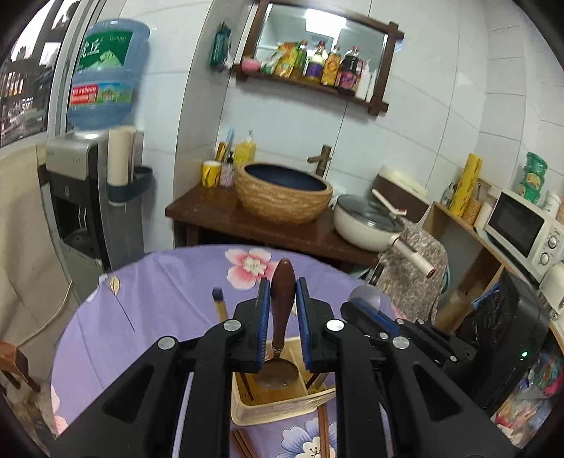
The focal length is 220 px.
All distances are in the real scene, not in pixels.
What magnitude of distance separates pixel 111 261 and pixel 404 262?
1092mm

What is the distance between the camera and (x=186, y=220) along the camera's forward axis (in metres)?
0.699

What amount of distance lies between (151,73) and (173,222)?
0.594 metres

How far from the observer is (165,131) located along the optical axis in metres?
0.626

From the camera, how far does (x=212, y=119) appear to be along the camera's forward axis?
0.865 metres

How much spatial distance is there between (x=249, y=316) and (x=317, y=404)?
9.47 inches

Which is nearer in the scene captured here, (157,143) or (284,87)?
(157,143)

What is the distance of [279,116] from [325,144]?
0.263m

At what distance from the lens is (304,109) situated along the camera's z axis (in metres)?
0.920

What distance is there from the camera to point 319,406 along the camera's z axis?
25.0 cm

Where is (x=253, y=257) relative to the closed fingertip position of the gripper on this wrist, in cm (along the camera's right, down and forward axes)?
(-7.3, 4.2, 42.5)

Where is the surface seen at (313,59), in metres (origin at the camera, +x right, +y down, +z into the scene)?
(0.136, -0.736, 0.733)

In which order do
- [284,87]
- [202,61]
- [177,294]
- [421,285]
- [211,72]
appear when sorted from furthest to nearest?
1. [284,87]
2. [421,285]
3. [211,72]
4. [202,61]
5. [177,294]

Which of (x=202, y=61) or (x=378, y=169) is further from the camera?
(x=378, y=169)

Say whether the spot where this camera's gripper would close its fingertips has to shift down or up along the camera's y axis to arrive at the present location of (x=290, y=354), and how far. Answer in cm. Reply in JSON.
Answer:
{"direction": "down", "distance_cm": 10.9}

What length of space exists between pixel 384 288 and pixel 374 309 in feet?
2.250

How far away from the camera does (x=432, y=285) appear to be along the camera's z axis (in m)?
0.786

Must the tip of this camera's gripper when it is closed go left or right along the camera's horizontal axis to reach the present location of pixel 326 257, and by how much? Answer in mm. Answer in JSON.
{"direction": "right", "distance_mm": 154}

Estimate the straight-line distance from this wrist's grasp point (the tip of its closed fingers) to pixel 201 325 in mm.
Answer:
295

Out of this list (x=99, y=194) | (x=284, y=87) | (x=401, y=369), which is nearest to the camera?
(x=401, y=369)

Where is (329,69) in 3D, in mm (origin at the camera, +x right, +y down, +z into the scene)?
(206, -694, 750)

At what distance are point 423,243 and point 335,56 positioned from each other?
87.1 centimetres

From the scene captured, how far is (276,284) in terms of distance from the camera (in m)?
0.119

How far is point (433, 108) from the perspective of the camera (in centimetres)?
82.5

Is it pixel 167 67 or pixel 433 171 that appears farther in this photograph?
pixel 433 171

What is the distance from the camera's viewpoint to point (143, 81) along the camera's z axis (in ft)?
1.744

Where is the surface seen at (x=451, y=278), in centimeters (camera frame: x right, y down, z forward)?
(99.6, 30.0, 96.4)
